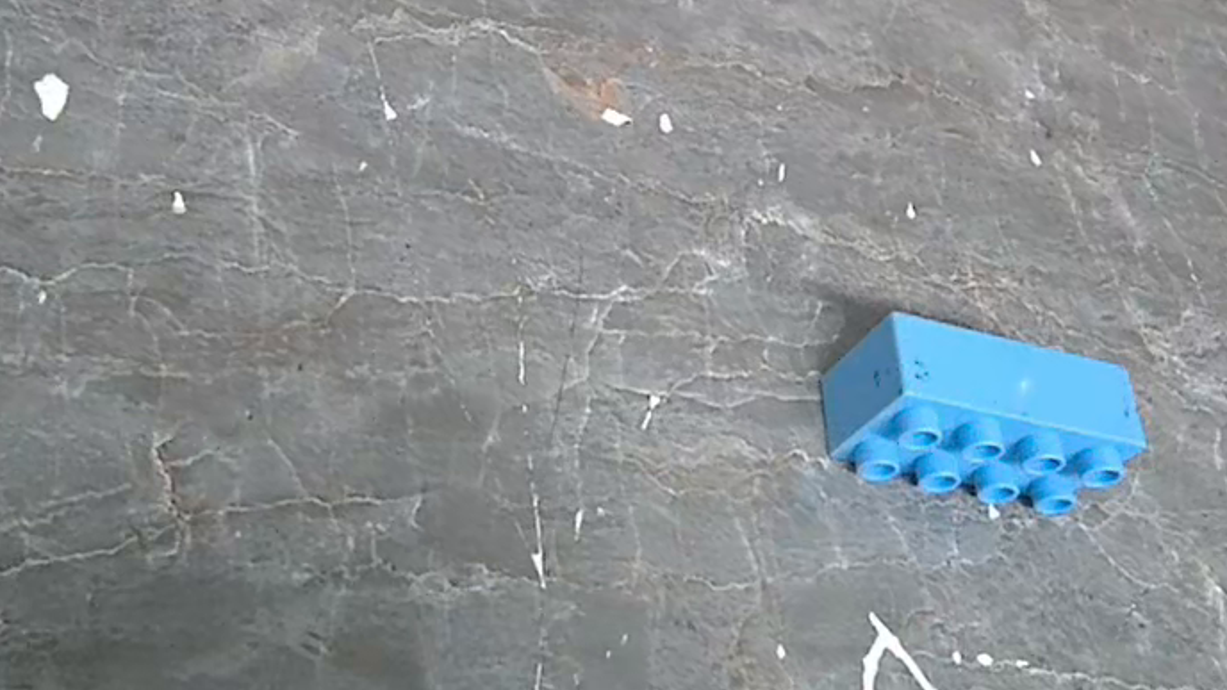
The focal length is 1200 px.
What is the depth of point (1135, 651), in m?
0.277
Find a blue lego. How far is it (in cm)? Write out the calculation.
Pixel: (979, 414)
Opposite edges: (824, 382), (1136, 458)
Apparent size = √((1136 - 824)² + (458 - 382)²) = 321 px
Real size ≈ 7.1 cm
Distance = focal length · real size / apparent size = 1200 · 7.1 / 321 = 26.5 cm
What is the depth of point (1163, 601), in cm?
28.7
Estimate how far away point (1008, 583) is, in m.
0.274
